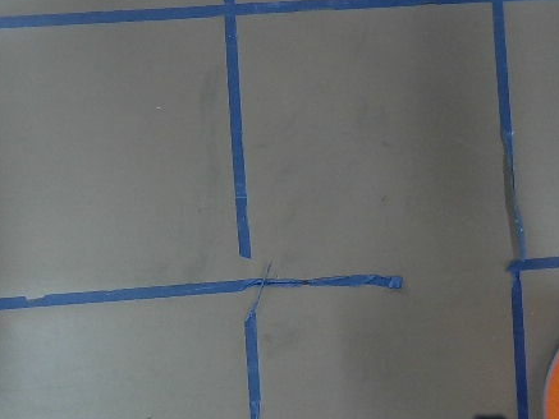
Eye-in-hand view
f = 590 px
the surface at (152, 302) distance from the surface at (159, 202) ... 0.086m
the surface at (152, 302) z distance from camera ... 0.503m
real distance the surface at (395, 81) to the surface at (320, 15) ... 0.086m
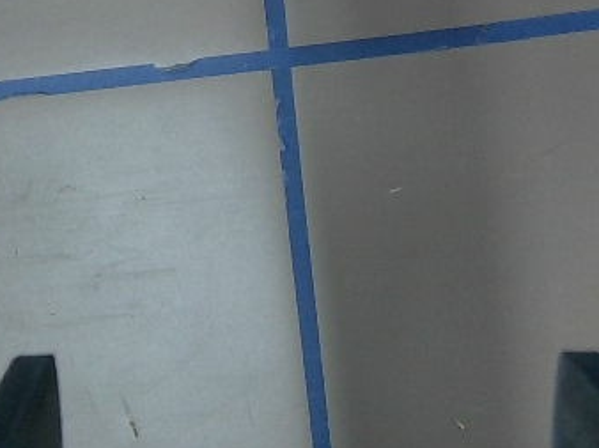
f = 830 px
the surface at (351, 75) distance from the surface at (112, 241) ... 0.152m
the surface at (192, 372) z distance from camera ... 0.453m
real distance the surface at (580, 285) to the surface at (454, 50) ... 0.139m
